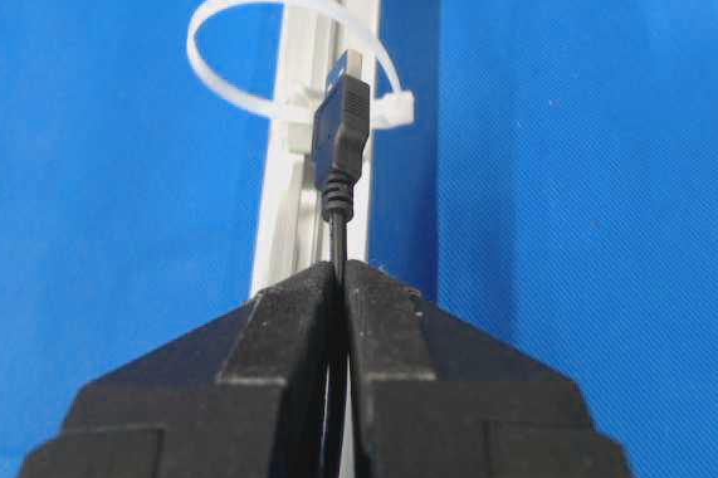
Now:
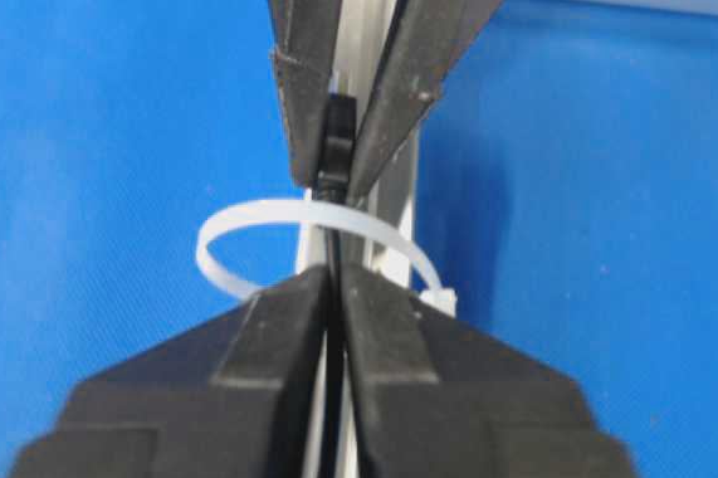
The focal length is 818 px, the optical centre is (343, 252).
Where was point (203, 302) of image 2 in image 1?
[206, 137]
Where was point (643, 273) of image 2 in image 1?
[597, 110]
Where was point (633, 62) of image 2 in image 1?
out of view
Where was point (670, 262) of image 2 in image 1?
[622, 101]
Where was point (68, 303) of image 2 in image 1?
[87, 139]
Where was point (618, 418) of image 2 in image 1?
[572, 226]
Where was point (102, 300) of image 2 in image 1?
[117, 136]
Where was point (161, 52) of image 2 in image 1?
out of view
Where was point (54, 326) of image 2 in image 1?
[75, 157]
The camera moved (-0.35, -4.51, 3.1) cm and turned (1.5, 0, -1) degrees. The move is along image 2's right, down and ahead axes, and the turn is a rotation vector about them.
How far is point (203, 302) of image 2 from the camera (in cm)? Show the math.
In image 1: (206, 137)
Lens distortion: small
Without the rotation = (206, 137) rotated by (-1.5, 0, 1) degrees = (208, 156)
Parallax in y = 156 - 302 = -146 px
Pixels from centre = 156 - 252 = -96 px
Depth = (focal length * move down - pixels from centre * move ahead) / parallax = (818 * (-4.51) - (-96) * 3.1) / (-146) = (-3689.18 - (-297.6)) / (-146) = -3391.58 / (-146) = 23.2 cm
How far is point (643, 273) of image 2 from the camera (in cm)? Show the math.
In image 1: (597, 110)
Lens distortion: small
Without the rotation = (597, 110) rotated by (-1.5, 0, 1) degrees = (598, 136)
Parallax in y = 136 - 273 = -137 px
Pixels from centre = 136 - 252 = -116 px
Depth = (focal length * move down - pixels from centre * move ahead) / parallax = (818 * (-4.51) - (-116) * 3.1) / (-137) = (-3689.18 - (-359.6)) / (-137) = -3329.58 / (-137) = 24.3 cm
